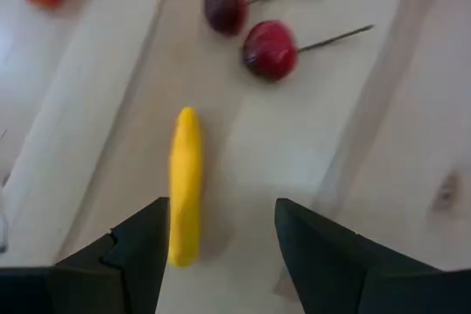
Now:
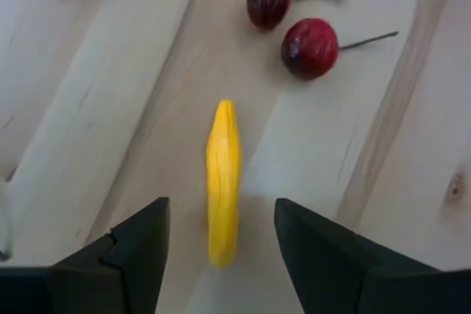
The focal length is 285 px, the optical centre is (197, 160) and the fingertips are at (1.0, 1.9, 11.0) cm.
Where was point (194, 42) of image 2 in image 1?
[162, 51]
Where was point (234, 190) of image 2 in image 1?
[194, 194]
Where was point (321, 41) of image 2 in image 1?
[277, 45]
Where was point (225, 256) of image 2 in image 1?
[185, 257]
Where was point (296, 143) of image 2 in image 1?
[263, 146]
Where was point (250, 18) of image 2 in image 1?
[211, 26]
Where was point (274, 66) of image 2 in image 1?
[240, 69]
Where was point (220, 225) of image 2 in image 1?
[181, 227]
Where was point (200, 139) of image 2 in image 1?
[167, 145]
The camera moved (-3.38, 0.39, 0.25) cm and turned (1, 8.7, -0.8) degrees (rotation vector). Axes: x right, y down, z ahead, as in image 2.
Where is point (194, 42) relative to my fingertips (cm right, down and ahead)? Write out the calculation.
Same point in image 1: (162, 51)
Lens distortion: small
Without the rotation = (162, 51) rotated by (-1, -8.7, 0.8) degrees = (119, 53)
Parallax in x = 119 - 194 = -75 px
Pixels from centre = 119 - 197 = -78 px
Depth = (focal length * move right - pixels from centre * move ahead) / parallax = (285 * (-3.38) - (-78) * 0.25) / (-75) = (-963.3 - (-19.5)) / (-75) = -943.8 / (-75) = 12.6 cm
Right of the camera = (x - centre x) * depth / focal length = (194 - 197) * 12.6 / 285 = -0.1 cm
Down from the camera = (y - centre y) * depth / focal length = (42 - 160) * 12.6 / 285 = -5.2 cm
From the fingertips = (right, down, depth) - fingertips = (-0.1, -5.2, 12.6) - (1.0, 1.9, 11.0) = (-1.1, -7.1, 1.6) cm
Between the fingers? no
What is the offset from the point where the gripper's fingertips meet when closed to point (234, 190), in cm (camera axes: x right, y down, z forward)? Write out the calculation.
Same point in image 1: (194, 194)
Lens distortion: small
Without the rotation = (194, 194) rotated by (-1, -8.7, 0.8) degrees = (150, 199)
Parallax in x = 150 - 234 = -84 px
Pixels from centre = 150 - 197 = -47 px
Depth = (focal length * move right - pixels from centre * move ahead) / parallax = (285 * (-3.38) - (-47) * 0.25) / (-84) = (-963.3 - (-11.75)) / (-84) = -951.55 / (-84) = 11.3 cm
Right of the camera = (x - centre x) * depth / focal length = (234 - 197) * 11.3 / 285 = 1.5 cm
Down from the camera = (y - centre y) * depth / focal length = (190 - 160) * 11.3 / 285 = 1.2 cm
From the fingertips = (right, down, depth) - fingertips = (1.5, 1.2, 11.3) - (1.0, 1.9, 11.0) = (0.5, -0.7, 0.3) cm
Between the fingers? maybe
